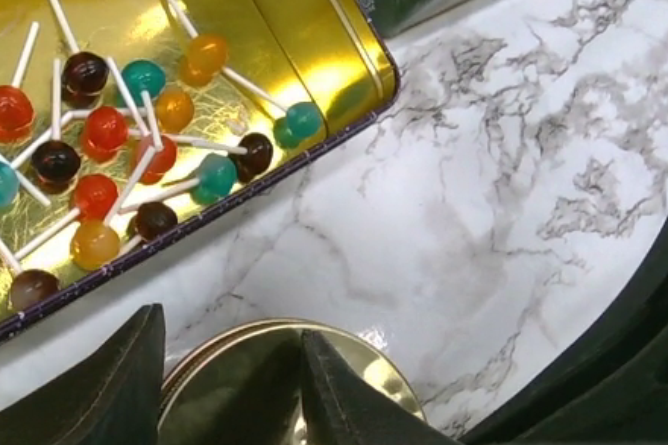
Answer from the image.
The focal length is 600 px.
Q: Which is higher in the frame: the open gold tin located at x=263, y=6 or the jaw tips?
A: In the frame, the open gold tin located at x=263, y=6 appears higher than the jaw tips.
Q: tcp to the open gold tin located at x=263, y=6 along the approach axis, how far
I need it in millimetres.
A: 144 mm in the pointing direction.
